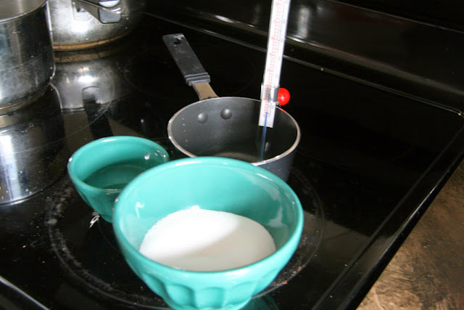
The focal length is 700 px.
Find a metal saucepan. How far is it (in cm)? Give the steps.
Location: (227, 120)
Endpoints: (163, 39), (289, 168)
Size in pixels = √((289 − 163)² + (168 − 39)²) = 180 px
Actual size ≈ 20.6 cm
Distance from the camera = focal length × actual size ÷ size in pixels = 700 × 20.6 ÷ 180 = 80.1 cm
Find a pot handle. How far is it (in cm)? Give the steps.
Location: (189, 65)
Endpoints: (170, 34), (209, 97)
Size in pixels = √((209 − 170)² + (97 − 34)²) = 74 px
Actual size ≈ 9.1 cm
Distance from the camera = focal length × actual size ÷ size in pixels = 700 × 9.1 ÷ 74 = 86.1 cm
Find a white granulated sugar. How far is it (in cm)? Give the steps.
Location: (206, 240)
Endpoints: (143, 240), (272, 242)
Size in pixels = √((272 − 143)² + (242 − 240)²) = 129 px
Actual size ≈ 11.7 cm
Distance from the camera = focal length × actual size ÷ size in pixels = 700 × 11.7 ÷ 129 = 63.5 cm
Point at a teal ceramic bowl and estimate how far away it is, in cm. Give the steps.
Location: (112, 168)
Endpoints: (77, 189), (155, 142)
Size in pixels = √((155 − 77)² + (189 − 142)²) = 91 px
Actual size ≈ 9.8 cm
Distance from the camera = focal length × actual size ÷ size in pixels = 700 × 9.8 ÷ 91 = 75.4 cm
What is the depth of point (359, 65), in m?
0.981
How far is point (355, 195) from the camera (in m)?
0.786
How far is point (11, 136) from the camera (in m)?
0.859
